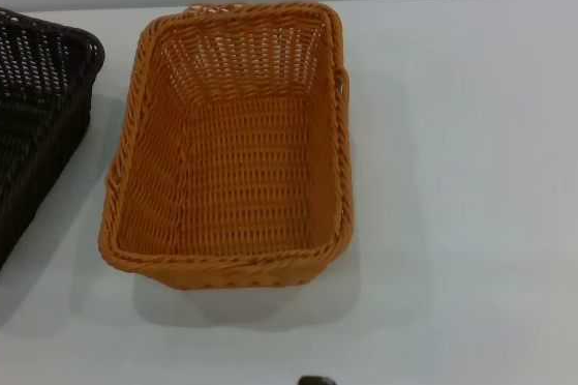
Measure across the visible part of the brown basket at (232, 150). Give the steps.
True span ~ 18.7 cm
Edge pixels: (119, 149), (348, 143)
Apparent span = sqrt((348 - 119)**2 + (149 - 143)**2) = 229 px
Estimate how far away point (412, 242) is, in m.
0.54
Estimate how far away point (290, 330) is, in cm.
51.0
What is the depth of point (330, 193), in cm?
48.8
